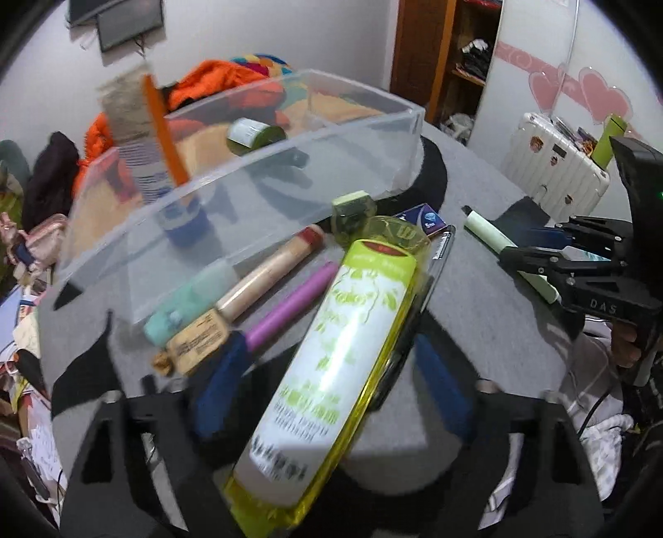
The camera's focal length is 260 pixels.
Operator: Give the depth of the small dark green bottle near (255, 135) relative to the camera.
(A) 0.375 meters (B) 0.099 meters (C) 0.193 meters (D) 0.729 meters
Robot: C
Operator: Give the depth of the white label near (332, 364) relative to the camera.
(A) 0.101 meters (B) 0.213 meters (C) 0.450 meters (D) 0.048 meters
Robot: A
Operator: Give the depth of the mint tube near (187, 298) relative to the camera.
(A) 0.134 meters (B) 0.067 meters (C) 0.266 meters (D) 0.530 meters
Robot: A
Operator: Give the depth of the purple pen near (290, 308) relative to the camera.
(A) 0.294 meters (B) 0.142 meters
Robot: B
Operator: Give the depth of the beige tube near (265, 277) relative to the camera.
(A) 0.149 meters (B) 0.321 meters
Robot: A
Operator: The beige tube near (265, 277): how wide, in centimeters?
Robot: 1.5 centimeters
